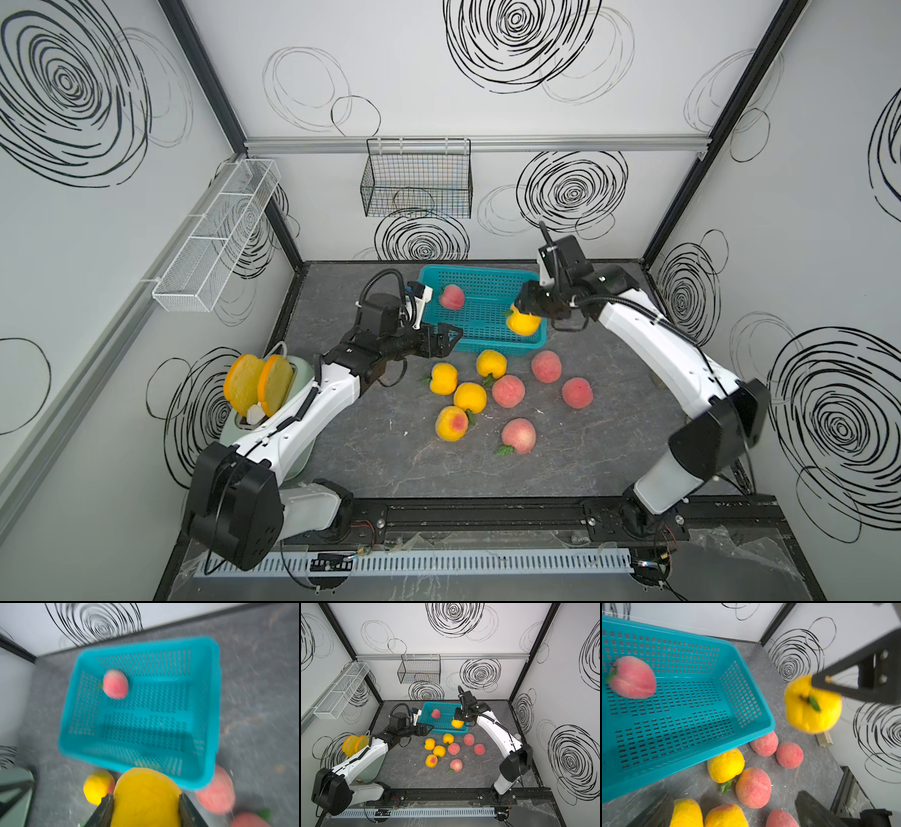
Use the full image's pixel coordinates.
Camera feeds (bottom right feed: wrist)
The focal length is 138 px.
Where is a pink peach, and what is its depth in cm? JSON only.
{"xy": [632, 678], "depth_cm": 24.5}
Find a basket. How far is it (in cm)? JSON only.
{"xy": [666, 722], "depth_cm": 30.3}
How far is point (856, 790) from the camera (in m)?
0.586
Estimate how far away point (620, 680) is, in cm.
23.8
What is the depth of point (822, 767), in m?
0.540
